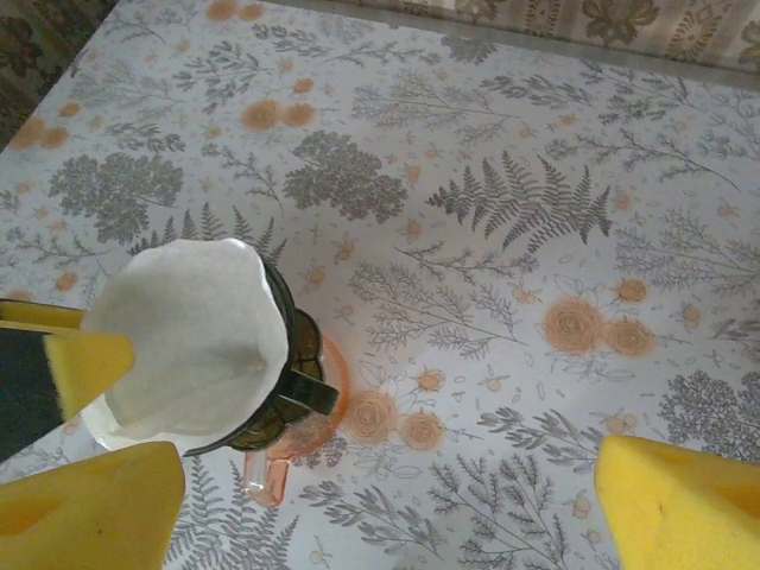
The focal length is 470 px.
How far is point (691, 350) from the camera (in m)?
0.344
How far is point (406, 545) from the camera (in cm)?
32.3
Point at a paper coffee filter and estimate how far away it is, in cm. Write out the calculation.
Location: (194, 305)
Edges: (185, 240), (185, 451)
Size in pixels = 451 - 240 = 211 px
Physical size: about 10.0 cm
Depth = focal length * physical size / size in pixels = 470 * 10.0 / 211 = 22.3 cm
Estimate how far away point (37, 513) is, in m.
0.071
